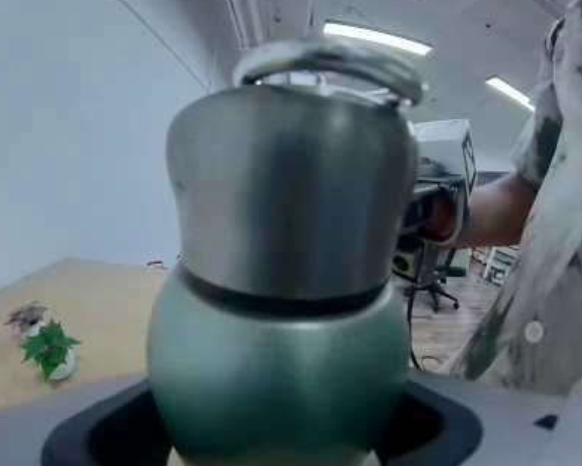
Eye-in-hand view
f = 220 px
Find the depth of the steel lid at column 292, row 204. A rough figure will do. 9 cm
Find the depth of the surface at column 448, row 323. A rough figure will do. 218 cm
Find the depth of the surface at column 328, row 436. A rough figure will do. 8 cm
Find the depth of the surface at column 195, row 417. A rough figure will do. 8 cm
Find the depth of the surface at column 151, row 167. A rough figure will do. 153 cm
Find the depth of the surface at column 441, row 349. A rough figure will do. 175 cm
